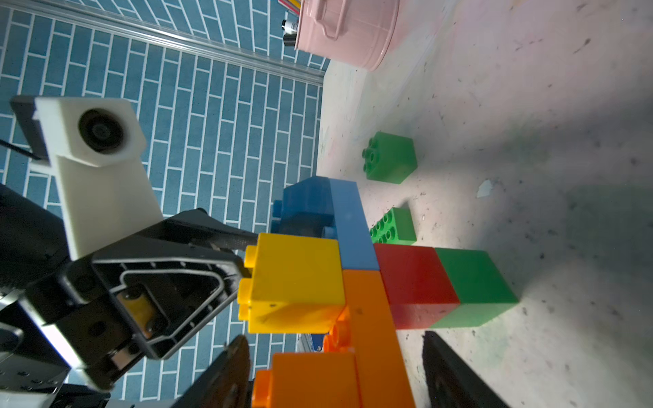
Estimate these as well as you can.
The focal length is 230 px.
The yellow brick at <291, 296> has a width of 1.7 inches.
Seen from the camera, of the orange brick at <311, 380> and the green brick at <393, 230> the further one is the green brick.
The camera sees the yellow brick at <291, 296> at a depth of 3.5 inches.
